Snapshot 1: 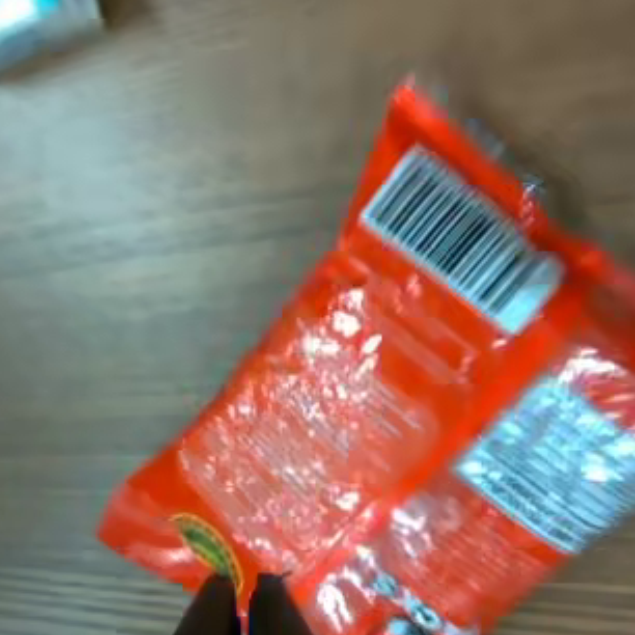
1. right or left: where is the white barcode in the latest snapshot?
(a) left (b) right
(b) right
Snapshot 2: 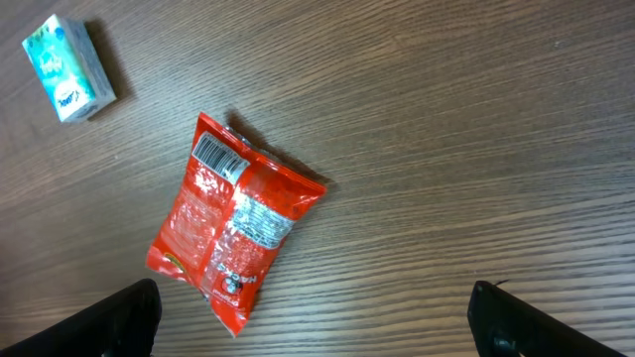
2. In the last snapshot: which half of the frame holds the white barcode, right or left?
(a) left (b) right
(a) left
